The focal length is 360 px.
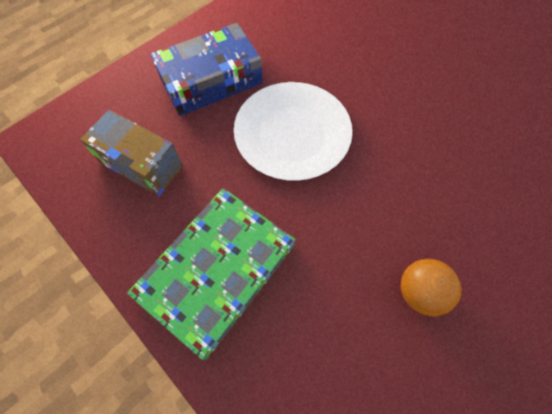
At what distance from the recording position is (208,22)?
2.596ft

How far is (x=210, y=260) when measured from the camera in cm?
54.0

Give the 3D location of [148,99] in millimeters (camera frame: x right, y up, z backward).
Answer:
(-252, 213, -706)

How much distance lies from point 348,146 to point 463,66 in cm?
33.3

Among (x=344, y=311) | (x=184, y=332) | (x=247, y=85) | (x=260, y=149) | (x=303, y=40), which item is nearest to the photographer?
(x=184, y=332)

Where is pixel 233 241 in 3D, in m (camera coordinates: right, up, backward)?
(-0.066, -0.053, -0.553)

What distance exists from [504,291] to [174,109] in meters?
0.654

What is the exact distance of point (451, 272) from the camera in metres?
0.496

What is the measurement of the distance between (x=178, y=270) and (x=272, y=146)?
0.277 m

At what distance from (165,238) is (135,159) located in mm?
135

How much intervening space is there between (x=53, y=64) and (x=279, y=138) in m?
1.642

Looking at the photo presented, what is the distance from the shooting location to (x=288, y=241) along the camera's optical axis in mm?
552

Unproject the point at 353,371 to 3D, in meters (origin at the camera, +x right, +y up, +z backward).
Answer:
(0.110, -0.234, -0.508)

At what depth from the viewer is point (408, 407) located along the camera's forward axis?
0.490m

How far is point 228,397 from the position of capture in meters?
0.496

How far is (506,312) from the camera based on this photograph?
0.540 metres

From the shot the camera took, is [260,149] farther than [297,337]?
Yes

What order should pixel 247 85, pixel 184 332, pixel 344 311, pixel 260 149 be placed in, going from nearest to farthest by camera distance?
pixel 184 332 → pixel 344 311 → pixel 260 149 → pixel 247 85

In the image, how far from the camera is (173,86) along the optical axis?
0.635 metres

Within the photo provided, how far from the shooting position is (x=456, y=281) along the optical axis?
0.491 meters

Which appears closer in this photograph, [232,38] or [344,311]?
[344,311]

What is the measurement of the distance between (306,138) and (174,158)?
0.240 metres

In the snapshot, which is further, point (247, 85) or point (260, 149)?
point (247, 85)
